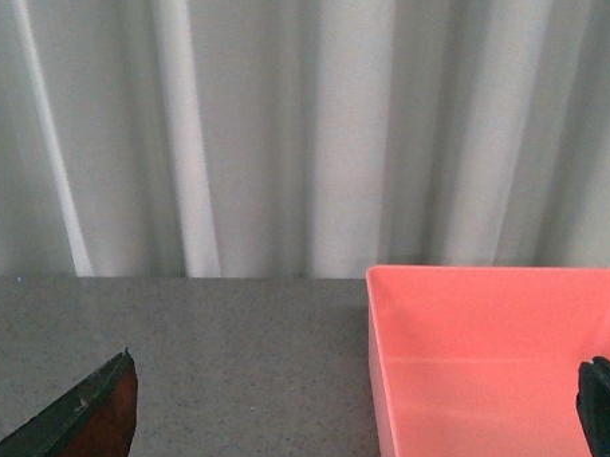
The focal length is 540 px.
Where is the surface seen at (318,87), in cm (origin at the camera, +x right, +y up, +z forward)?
(1.4, 15.0, 57.9)

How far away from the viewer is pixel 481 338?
52.6 cm

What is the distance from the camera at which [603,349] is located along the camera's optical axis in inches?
20.42

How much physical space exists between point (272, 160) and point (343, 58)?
0.14 metres

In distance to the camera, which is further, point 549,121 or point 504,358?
point 549,121

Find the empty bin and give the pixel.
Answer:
(519,408)

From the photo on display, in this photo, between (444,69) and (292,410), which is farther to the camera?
(444,69)

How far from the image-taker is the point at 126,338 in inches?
22.56

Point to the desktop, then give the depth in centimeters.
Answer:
(239, 408), 48.0 centimeters

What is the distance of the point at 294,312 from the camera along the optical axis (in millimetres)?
620

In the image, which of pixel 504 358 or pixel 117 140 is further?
pixel 117 140

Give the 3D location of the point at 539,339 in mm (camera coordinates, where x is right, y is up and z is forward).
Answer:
(234, -111, 527)

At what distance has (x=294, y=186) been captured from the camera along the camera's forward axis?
65.5 cm

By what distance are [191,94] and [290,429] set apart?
34.9 centimetres

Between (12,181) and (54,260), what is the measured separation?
0.12 metres

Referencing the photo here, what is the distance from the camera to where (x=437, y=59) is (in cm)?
58.1

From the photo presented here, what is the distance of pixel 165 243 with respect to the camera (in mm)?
699

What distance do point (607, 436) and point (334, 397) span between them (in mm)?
419

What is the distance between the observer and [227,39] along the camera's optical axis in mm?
548
